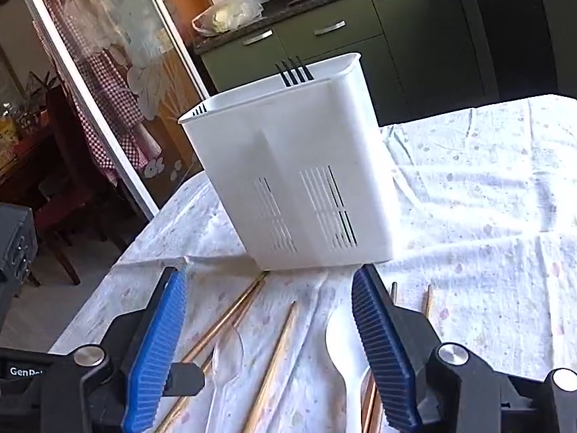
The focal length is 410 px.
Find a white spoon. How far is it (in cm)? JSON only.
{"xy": [349, 404], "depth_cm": 22.1}
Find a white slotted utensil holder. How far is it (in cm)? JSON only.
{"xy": [300, 167], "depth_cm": 29.3}
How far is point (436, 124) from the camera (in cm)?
47.5
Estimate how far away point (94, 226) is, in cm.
257.8
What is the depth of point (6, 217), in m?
0.188
